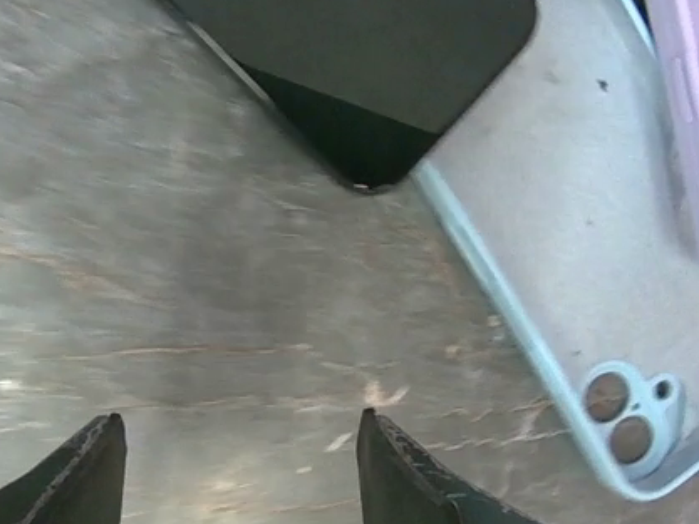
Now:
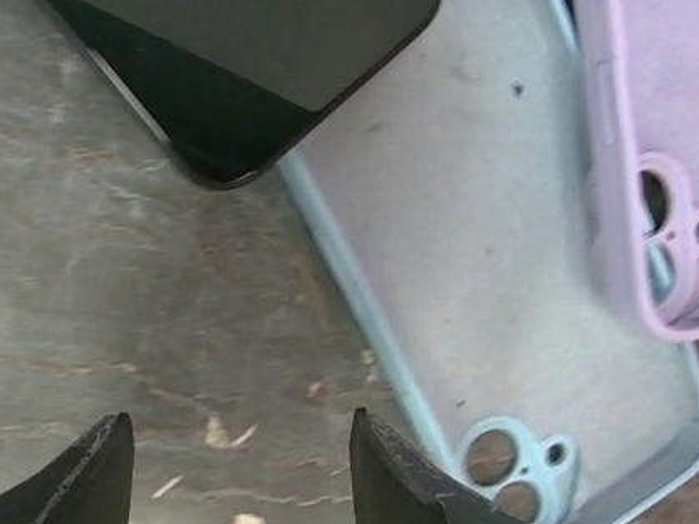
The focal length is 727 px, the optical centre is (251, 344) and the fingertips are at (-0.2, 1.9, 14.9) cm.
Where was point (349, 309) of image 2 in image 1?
[477, 282]
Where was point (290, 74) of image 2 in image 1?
[416, 103]
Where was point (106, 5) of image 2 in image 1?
[270, 69]
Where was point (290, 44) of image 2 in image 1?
[415, 78]
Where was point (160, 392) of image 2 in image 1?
[328, 364]
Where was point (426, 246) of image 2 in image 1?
[536, 223]
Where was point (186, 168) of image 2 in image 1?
[339, 180]
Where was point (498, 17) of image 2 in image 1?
[581, 26]
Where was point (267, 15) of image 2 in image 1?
[394, 57]
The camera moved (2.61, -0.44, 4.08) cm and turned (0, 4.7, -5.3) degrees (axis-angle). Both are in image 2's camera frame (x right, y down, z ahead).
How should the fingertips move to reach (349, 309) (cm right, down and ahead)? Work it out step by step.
In image 1: (477, 282)
Lens distortion: small
Without the rotation = (477, 282) rotated by (0, -4.7, 5.3) degrees = (418, 301)
Disparity in x = 418 - 349 = 69 px
Pixels from centre = 418 - 251 = 167 px
Depth = (focal length · move right - pixels from centre · move ahead) / disparity = (727 · 2.61 - 167 · 4.08) / 69 = (1897.47 - 681.36) / 69 = 1216.11 / 69 = 17.6 cm
Right of the camera = (x - centre x) · depth / focal length = (349 - 251) · 17.6 / 727 = 2.4 cm
Down from the camera = (y - centre y) · depth / focal length = (309 - 344) · 17.6 / 727 = -0.8 cm
From the fingertips = (right, down, depth) - fingertips = (2.4, -0.8, 17.6) - (-0.2, 1.9, 14.9) = (2.6, -2.7, 2.7) cm
If I closed now, would that point be between the fingertips? no
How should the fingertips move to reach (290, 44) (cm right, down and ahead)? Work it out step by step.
In image 1: (415, 78)
Lens distortion: small
Without the rotation = (415, 78) rotated by (0, -4.7, 5.3) degrees = (377, 96)
Disparity in x = 377 - 290 = 87 px
Pixels from centre = 377 - 251 = 126 px
Depth = (focal length · move right - pixels from centre · move ahead) / disparity = (727 · 2.61 - 126 · 4.08) / 87 = (1897.47 - 514.08) / 87 = 1383.39 / 87 = 15.9 cm
Right of the camera = (x - centre x) · depth / focal length = (290 - 251) · 15.9 / 727 = 0.9 cm
Down from the camera = (y - centre y) · depth / focal length = (44 - 344) · 15.9 / 727 = -6.6 cm
From the fingertips = (right, down, depth) - fingertips = (0.9, -6.6, 15.9) - (-0.2, 1.9, 14.9) = (1.1, -8.5, 1.0) cm
If I closed now, would that point be between the fingertips? no
